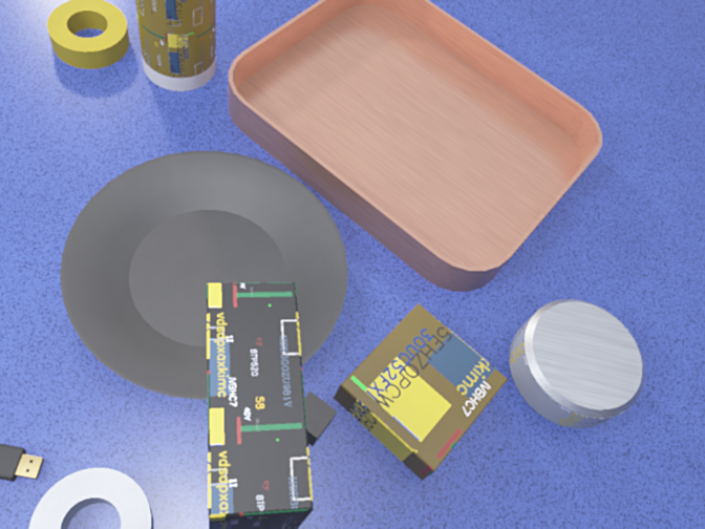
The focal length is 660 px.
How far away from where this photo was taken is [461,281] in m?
0.480

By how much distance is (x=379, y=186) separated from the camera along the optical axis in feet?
1.723

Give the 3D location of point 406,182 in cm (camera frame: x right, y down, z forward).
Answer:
(4.3, -6.6, 53.2)

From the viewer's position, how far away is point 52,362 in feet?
1.356

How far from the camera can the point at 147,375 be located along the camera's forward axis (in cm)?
40.2

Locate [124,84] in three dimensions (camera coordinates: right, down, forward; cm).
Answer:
(-18.6, -14.7, 53.2)

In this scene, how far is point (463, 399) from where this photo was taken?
42.3 centimetres

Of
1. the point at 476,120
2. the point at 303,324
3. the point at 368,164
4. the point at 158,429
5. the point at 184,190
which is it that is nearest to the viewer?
the point at 158,429

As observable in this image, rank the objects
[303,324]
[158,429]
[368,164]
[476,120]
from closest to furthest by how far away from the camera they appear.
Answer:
[158,429] → [303,324] → [368,164] → [476,120]

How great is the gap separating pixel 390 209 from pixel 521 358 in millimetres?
151

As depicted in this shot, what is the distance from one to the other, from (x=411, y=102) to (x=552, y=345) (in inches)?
9.78

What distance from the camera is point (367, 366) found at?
422 millimetres

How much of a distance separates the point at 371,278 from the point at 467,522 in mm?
176

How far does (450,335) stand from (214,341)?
0.226 meters

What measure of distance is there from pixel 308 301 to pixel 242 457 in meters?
0.225

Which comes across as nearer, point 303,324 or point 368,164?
point 303,324

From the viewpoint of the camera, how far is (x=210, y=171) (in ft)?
1.599

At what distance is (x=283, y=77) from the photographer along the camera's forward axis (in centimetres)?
56.4

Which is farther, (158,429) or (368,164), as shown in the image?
(368,164)

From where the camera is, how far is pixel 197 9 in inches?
18.79

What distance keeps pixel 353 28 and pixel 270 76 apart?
10.2 cm

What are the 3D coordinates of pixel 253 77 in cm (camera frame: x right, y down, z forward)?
(-8.4, -15.9, 55.7)
